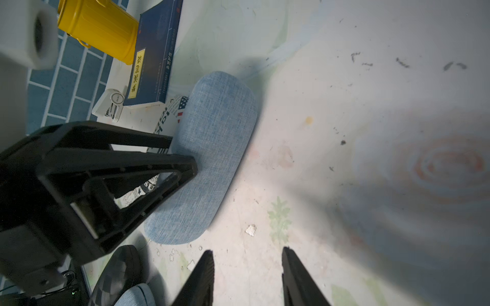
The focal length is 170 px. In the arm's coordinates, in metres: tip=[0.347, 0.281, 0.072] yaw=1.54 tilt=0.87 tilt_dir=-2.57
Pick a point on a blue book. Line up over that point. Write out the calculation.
Blue book: at (159, 20)
Where the gripper would land: (288, 236)
Offset right in the image: about -0.224 m
Offset up in the image: about 0.328 m
Image right, in the arm's axes = (cos(yaw), sin(yaw)) = (cos(1.54), sin(1.54)) = (0.031, 1.000)
Image up, in the arm's axes = (-sin(yaw), cos(yaw)) = (-1.000, 0.031)
Move = offset right * image right + offset up * image up = -0.224 * (0.031, 1.000) + 0.328 * (-1.000, 0.031) = (-0.335, -0.214) m
New position = tip + move = (0.347, 0.281) + (-0.335, -0.214) = (0.012, 0.067) m
Distance to move = sqrt((-0.335)^2 + (-0.214)^2) = 0.398 m
Lined up before the move (within 0.02 m)? 0.398 >= 0.02, so no
